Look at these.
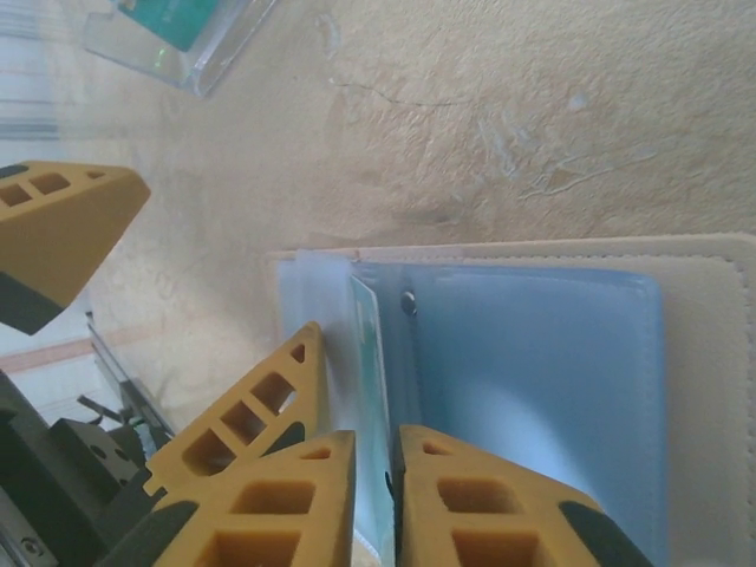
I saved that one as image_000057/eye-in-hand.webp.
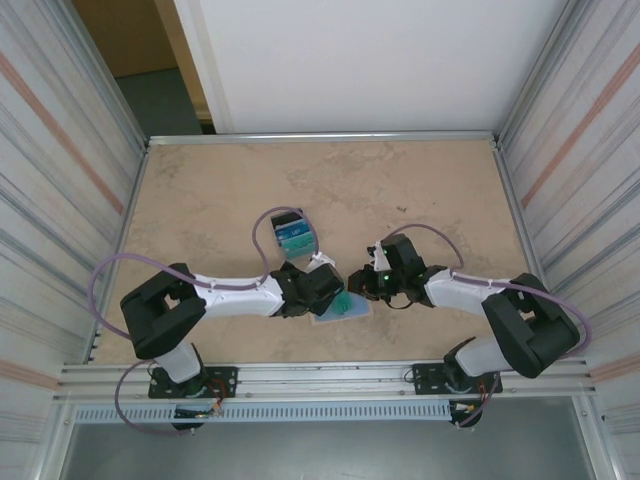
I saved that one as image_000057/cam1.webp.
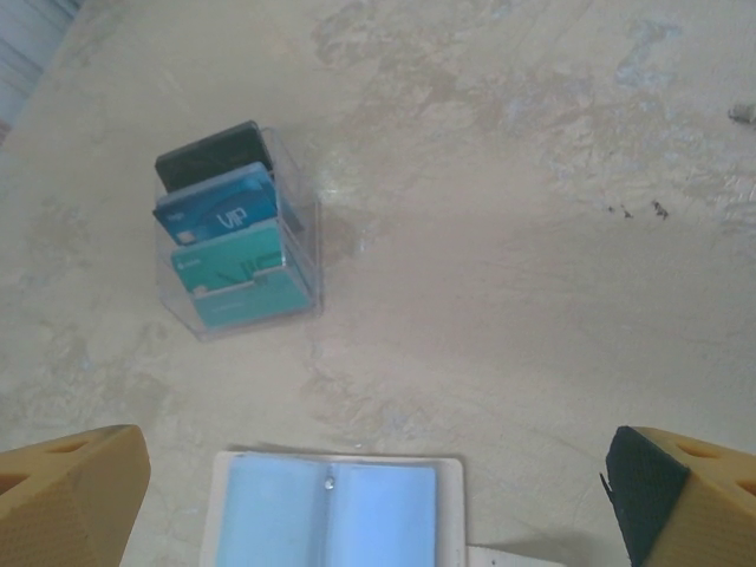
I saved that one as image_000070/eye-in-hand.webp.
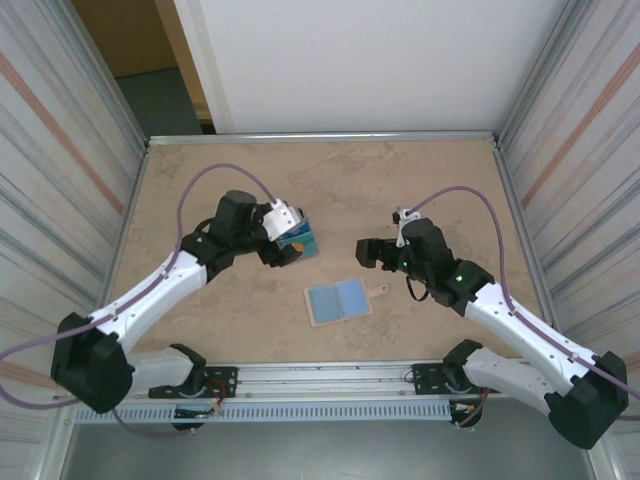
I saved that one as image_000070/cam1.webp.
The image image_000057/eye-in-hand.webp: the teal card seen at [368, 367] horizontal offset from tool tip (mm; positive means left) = +3
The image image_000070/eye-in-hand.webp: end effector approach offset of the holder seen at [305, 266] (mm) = 214
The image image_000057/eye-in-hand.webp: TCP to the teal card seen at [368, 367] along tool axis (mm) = 39
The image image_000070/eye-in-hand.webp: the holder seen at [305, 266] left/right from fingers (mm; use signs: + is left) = +50
